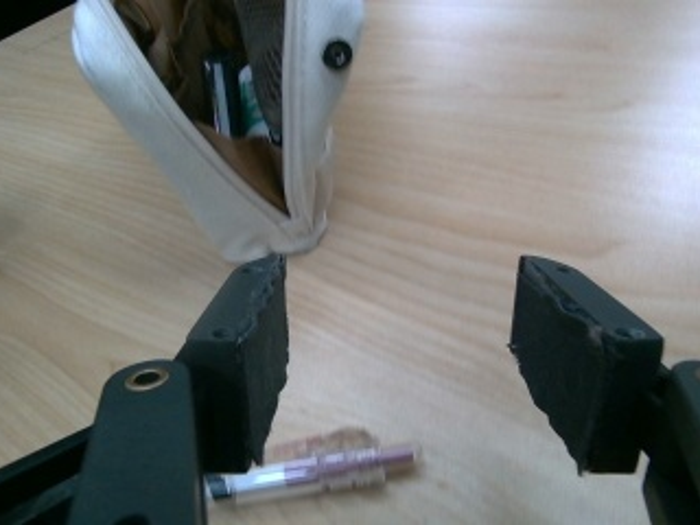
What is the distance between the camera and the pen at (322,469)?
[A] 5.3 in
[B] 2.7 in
A
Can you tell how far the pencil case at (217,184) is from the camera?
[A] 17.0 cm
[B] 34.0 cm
A
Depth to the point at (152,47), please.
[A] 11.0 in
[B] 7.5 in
B
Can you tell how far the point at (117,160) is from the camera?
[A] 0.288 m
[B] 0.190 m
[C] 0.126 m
A
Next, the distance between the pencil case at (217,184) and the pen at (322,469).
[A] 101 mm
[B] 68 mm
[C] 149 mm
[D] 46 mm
A
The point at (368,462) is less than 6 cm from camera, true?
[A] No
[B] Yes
A
